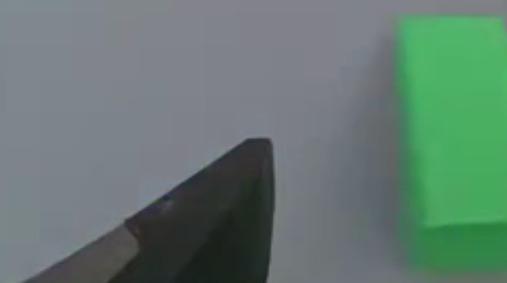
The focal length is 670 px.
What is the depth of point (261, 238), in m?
0.098
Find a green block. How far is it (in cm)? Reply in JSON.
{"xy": [472, 207], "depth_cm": 15.4}
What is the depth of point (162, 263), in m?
0.066
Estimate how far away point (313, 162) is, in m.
0.175
